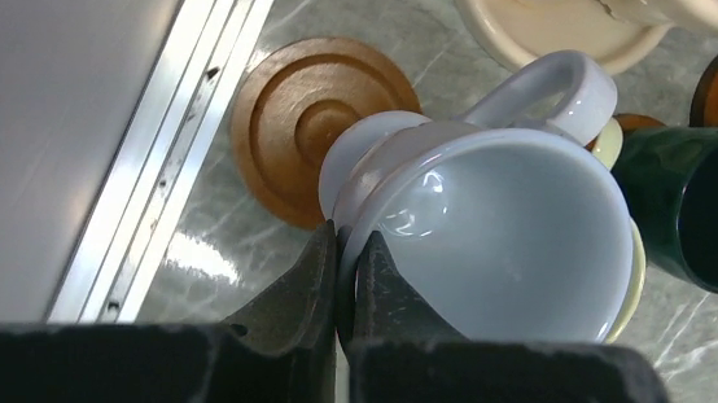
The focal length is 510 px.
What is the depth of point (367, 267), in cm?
11.1
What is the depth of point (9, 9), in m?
0.250
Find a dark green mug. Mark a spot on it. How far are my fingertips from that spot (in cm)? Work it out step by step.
Where the fingertips would meet: pixel (356, 241), depth ≈ 14.9 cm
Dark green mug: pixel (708, 191), depth ≈ 32.2 cm
Ahead = object depth - fingertip depth = 32.2 - 14.9 = 17.3 cm
Right of the fingertips ≈ 21.9 cm
Down from the fingertips ≈ -1.1 cm
Straight-line distance = √(ahead² + right² + down²) = √(17.3² + 21.9² + (-1.1)²) = 27.9 cm
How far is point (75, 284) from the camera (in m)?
0.275
